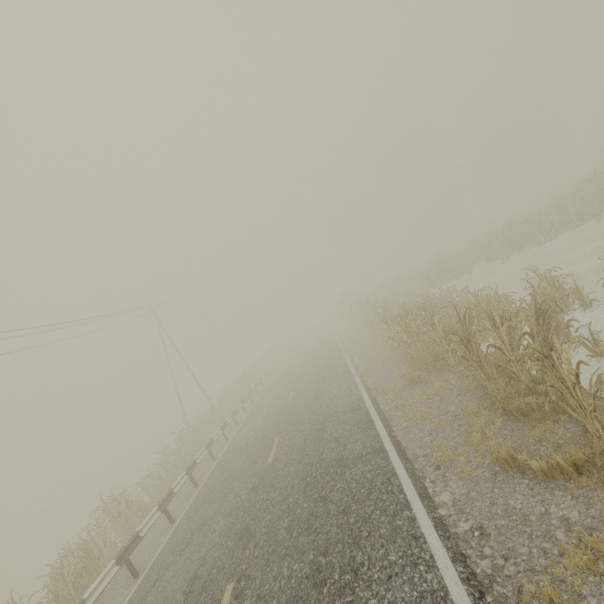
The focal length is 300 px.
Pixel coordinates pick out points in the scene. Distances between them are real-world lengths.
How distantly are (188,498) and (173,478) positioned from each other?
3139mm

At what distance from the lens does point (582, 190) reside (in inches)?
656

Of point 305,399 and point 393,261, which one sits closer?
point 305,399

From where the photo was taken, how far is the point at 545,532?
11.7 feet

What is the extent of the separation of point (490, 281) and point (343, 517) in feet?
57.1

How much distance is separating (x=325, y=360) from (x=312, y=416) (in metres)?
8.86

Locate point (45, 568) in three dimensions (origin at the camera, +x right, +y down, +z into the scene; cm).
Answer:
(-1460, 1519, 1720)

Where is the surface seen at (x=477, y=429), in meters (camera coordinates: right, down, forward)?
(3.34, 2.44, 5.77)

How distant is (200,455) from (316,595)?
10.4 metres

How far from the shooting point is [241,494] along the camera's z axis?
28.3 ft

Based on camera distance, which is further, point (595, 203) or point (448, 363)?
point (595, 203)

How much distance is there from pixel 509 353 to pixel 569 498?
304 centimetres

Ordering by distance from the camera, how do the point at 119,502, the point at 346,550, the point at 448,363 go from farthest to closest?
the point at 119,502, the point at 448,363, the point at 346,550

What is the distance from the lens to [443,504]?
4719mm

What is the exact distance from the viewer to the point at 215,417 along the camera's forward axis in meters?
19.0

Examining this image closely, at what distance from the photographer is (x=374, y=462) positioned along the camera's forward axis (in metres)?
6.48

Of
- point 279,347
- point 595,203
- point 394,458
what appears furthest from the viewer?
point 279,347

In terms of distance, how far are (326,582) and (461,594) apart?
6.31 ft

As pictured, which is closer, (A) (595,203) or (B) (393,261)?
(A) (595,203)

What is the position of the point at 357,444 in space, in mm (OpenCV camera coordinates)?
(1389, 3573, 7598)
